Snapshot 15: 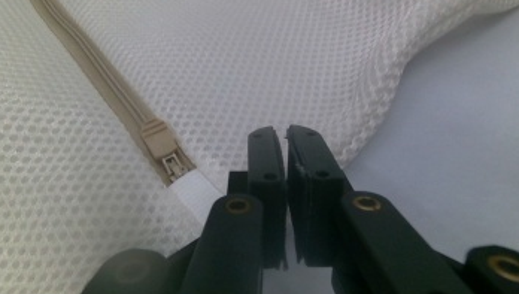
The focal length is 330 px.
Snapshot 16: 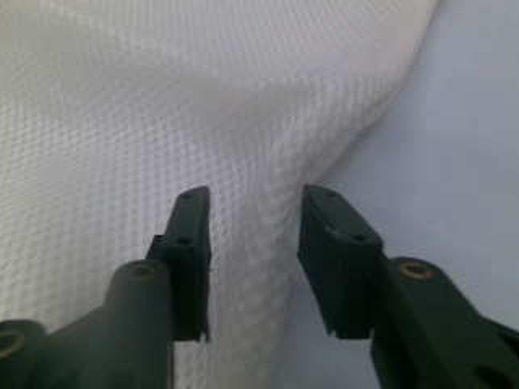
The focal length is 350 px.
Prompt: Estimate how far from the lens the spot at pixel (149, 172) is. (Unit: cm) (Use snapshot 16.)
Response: 12.7 cm

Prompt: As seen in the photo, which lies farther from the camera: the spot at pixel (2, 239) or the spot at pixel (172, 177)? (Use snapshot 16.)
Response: The spot at pixel (172, 177)

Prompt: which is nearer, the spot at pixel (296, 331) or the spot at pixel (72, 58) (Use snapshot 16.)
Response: The spot at pixel (296, 331)

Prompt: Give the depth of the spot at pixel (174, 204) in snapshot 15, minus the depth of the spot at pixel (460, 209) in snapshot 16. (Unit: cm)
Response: -4.5 cm

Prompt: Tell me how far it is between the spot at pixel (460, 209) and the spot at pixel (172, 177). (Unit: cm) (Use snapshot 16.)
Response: 10.9 cm

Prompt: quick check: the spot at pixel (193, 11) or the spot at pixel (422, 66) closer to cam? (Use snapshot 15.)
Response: The spot at pixel (422, 66)

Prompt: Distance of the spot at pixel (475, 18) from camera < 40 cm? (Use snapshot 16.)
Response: Yes

